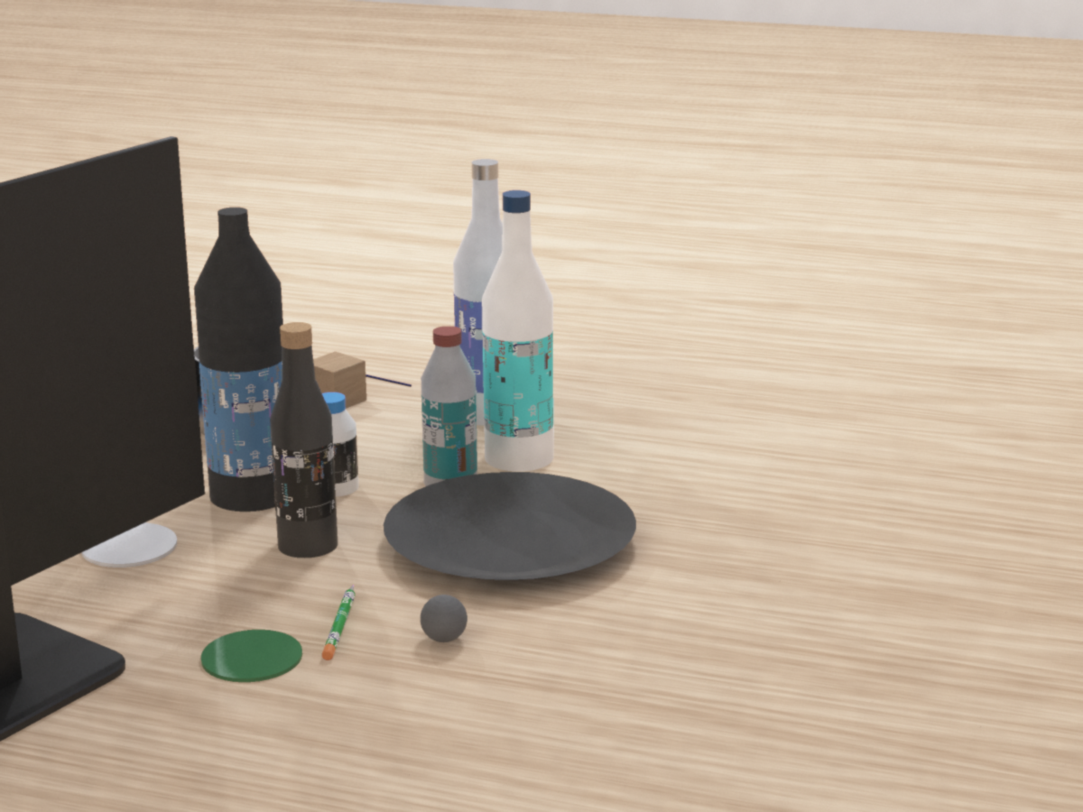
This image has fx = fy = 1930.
Query: what depth is the coaster @ (134,547) at
(a) 1.9m (b) 2.8m
Result: (a)
Query: Camera-to-plate @ (509,525) range?
(a) 4.7m (b) 3.0m (c) 2.0m (d) 7.3m
Result: (c)
Query: From where the camera stands, is the spot at pixel (368,375) or the spot at pixel (307,511) closer?
(a) the spot at pixel (307,511) (b) the spot at pixel (368,375)
Result: (a)
Query: Depth-wise, the spot at pixel (10,449) or the spot at pixel (968,499): which comes first?
(a) the spot at pixel (10,449) (b) the spot at pixel (968,499)
Result: (a)
Query: For the spot at pixel (450,350) and the spot at pixel (65,667), whose distance to the camera is larger?
(a) the spot at pixel (65,667) (b) the spot at pixel (450,350)
Result: (b)
Query: What is the depth value of the bottle @ (302,453)?
(a) 3.2m (b) 1.9m (c) 5.4m
Result: (b)
